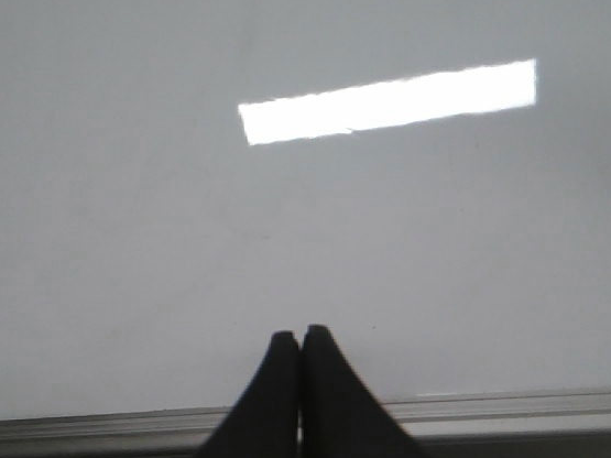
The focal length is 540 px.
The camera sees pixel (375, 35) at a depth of 12 in.
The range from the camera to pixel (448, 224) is 11 in.
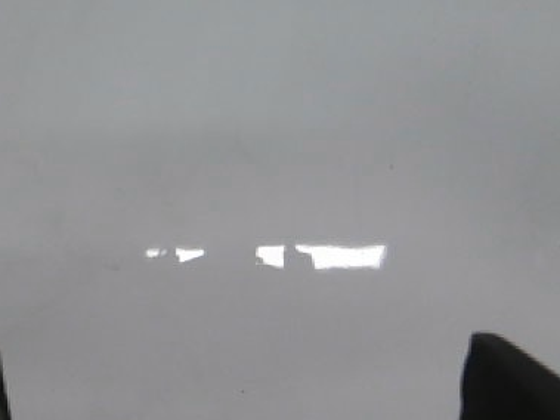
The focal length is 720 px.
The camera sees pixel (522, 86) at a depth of 12 in.
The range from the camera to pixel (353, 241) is 12 in.
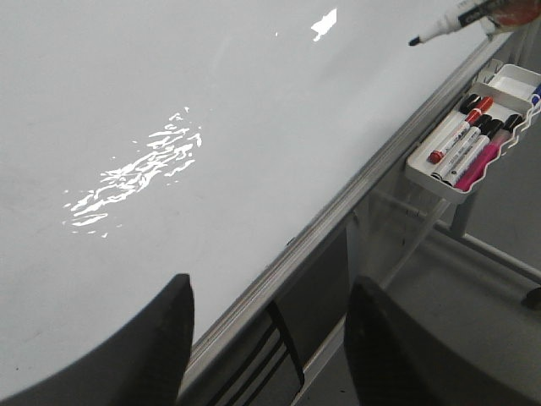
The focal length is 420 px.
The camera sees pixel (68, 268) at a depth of 10 in.
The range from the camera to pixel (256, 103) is 12 in.
